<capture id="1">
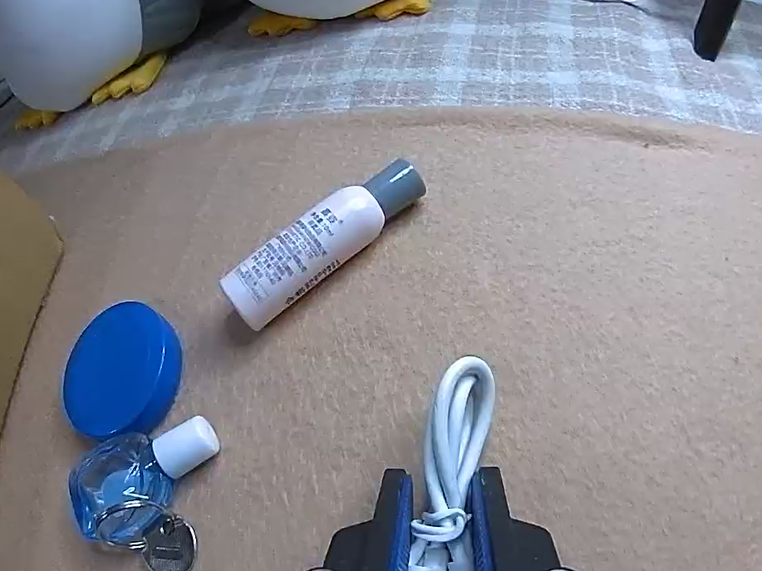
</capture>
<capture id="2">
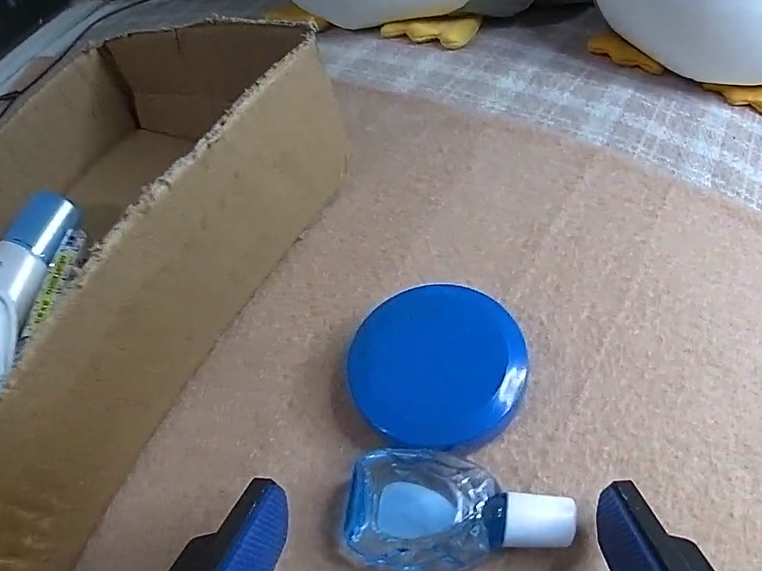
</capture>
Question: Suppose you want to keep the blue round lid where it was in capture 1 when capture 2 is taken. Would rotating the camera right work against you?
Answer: no

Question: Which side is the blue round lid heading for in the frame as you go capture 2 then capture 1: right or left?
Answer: left

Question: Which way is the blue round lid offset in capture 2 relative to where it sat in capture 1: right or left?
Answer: right

